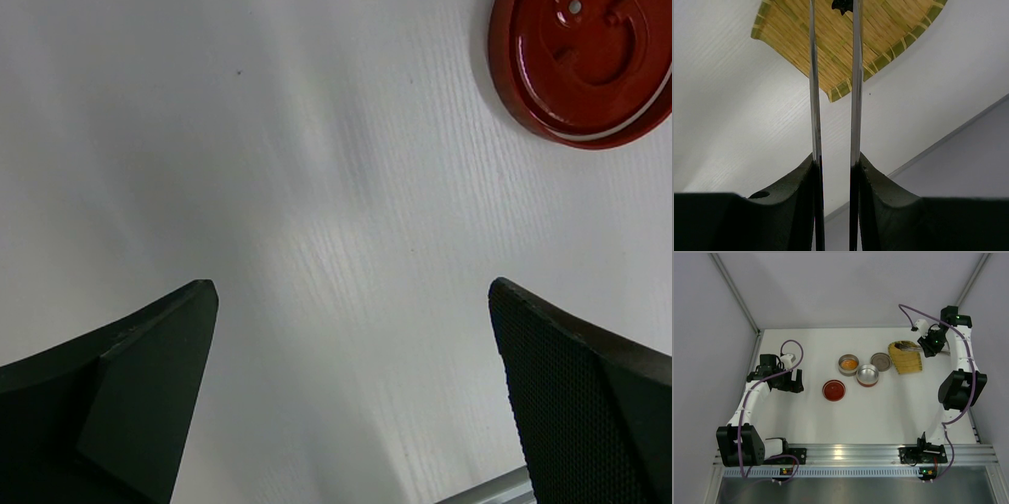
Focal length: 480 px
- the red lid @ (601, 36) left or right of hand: right
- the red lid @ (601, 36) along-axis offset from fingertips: 16 cm
